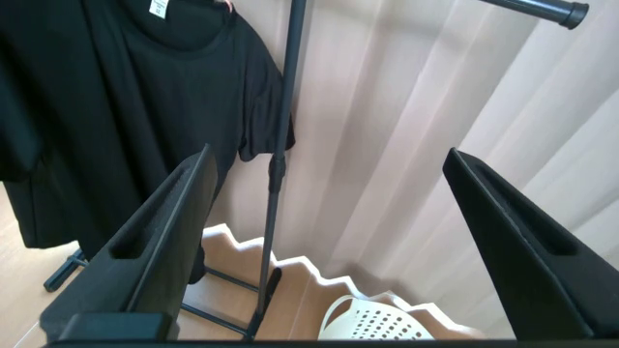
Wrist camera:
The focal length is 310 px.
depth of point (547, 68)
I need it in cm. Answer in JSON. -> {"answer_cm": 60.0}
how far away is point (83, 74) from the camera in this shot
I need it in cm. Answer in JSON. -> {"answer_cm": 53.1}
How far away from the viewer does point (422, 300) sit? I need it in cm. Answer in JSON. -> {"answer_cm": 123.5}
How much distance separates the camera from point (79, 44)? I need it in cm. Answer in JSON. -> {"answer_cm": 50.5}
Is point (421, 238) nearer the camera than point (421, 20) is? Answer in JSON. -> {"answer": false}
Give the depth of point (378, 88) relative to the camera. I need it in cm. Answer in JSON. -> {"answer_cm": 74.2}
